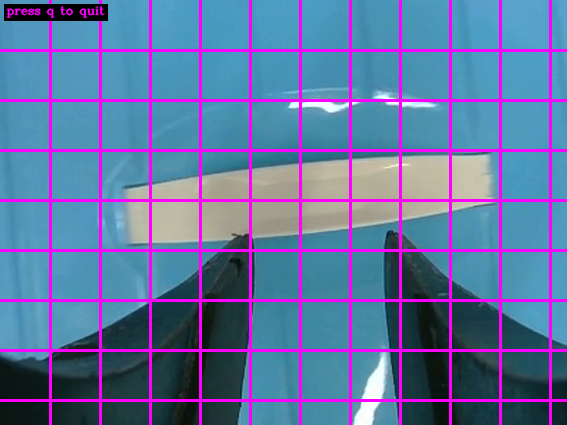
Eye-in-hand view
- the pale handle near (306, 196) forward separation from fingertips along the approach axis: 39 mm
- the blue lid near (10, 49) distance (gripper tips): 129 mm
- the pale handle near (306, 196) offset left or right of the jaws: left: 4 mm
